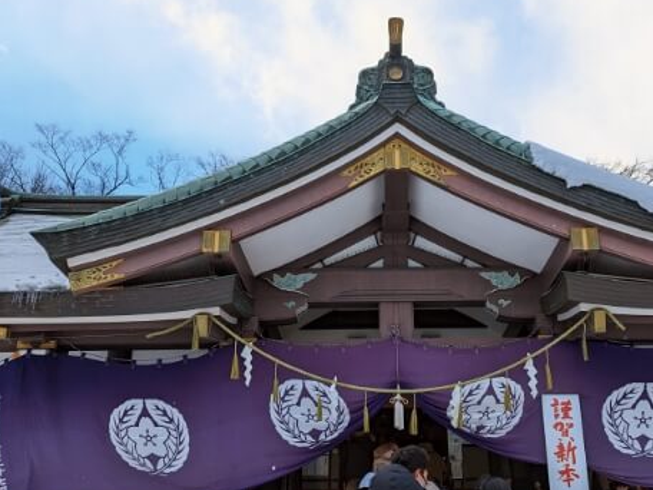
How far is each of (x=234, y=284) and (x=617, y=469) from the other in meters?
4.38

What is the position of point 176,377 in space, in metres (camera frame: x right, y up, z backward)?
(-1.62, -1.44, -7.05)

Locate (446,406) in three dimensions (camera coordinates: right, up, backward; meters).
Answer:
(1.26, -1.69, -6.54)

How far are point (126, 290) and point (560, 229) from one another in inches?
174

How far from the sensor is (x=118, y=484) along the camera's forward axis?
6752mm

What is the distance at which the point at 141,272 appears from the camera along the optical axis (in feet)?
21.4

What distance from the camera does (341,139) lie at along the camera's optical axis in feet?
20.6

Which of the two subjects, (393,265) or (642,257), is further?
(393,265)

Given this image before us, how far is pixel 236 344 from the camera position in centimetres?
685

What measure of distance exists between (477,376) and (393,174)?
231cm

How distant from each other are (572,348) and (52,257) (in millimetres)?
5443

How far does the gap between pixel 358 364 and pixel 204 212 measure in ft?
7.37

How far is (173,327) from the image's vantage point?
662cm

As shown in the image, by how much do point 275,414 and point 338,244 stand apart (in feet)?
6.71

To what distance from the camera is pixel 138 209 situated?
21.2ft

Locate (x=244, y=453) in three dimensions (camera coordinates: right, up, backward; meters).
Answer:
(-0.84, -2.16, -6.63)

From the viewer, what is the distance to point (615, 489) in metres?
7.56

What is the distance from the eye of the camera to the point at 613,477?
20.7ft

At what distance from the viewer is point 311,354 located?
6844mm
